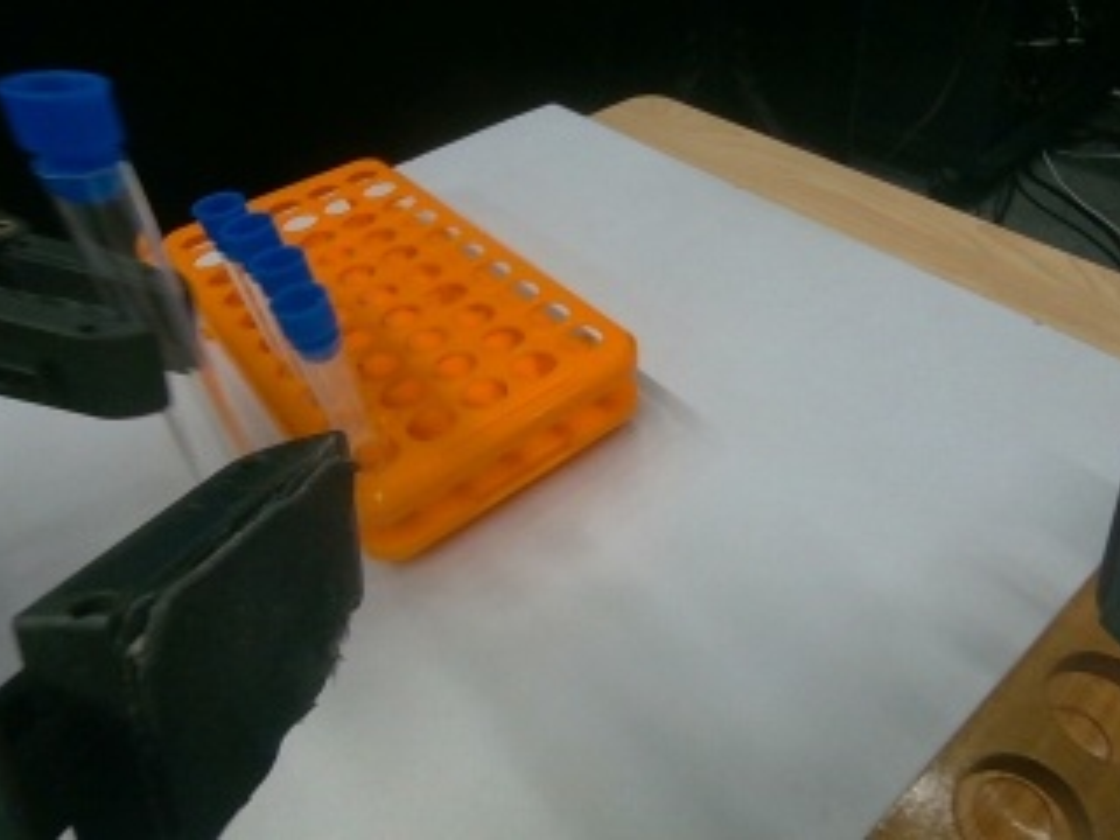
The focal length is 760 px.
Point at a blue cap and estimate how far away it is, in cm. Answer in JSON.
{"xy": [302, 309], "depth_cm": 21.1}
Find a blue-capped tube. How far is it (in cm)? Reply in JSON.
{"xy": [54, 99], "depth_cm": 13.0}
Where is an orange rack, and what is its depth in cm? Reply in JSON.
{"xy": [495, 362], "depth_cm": 29.4}
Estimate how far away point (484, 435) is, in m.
0.27
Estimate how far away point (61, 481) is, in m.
0.33
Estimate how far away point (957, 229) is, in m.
0.46
